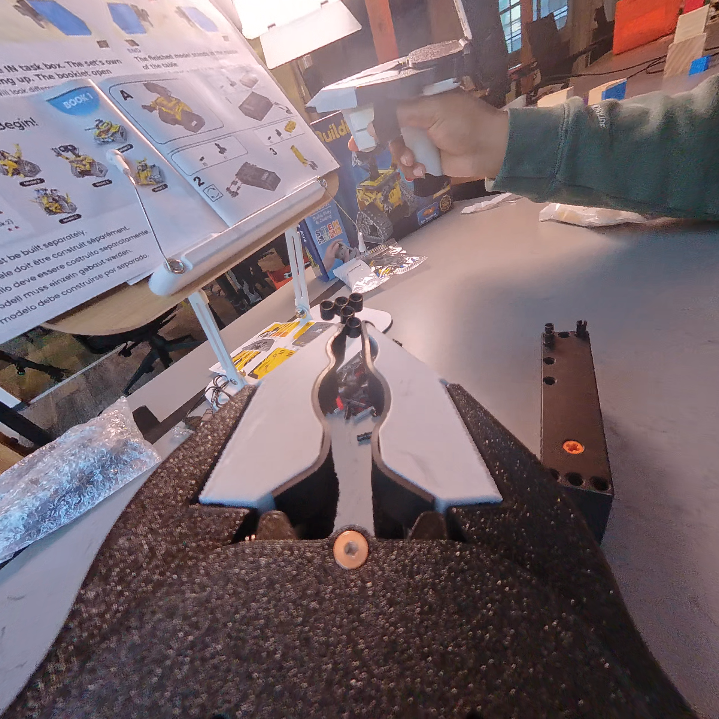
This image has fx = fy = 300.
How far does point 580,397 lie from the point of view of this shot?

about 15.0 cm

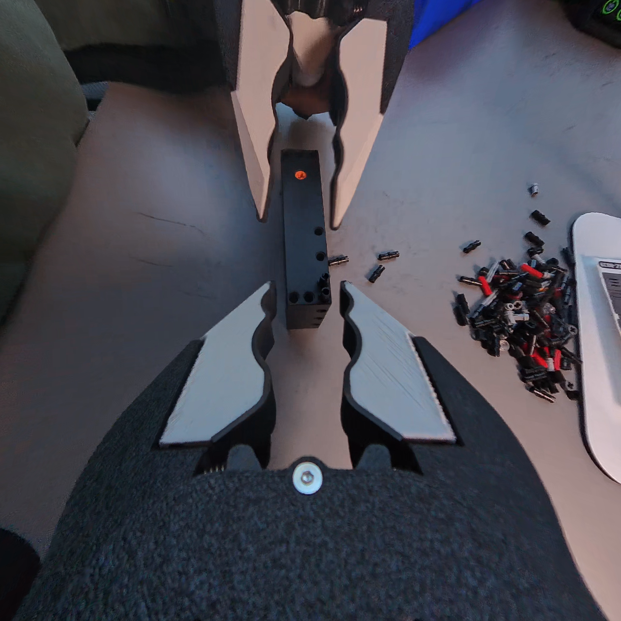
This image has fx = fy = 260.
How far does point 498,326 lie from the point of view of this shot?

about 19.7 cm

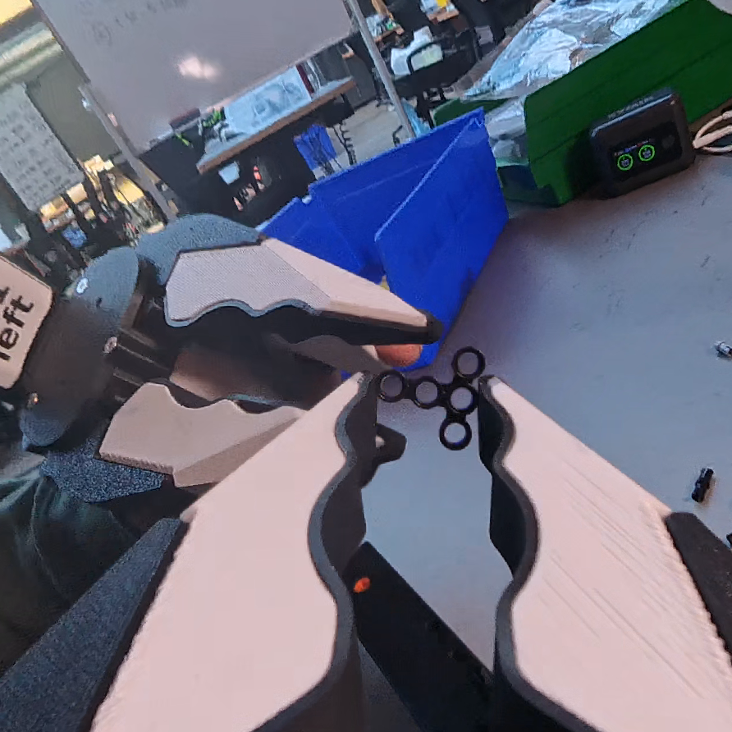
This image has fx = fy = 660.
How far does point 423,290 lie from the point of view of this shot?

about 48.1 cm

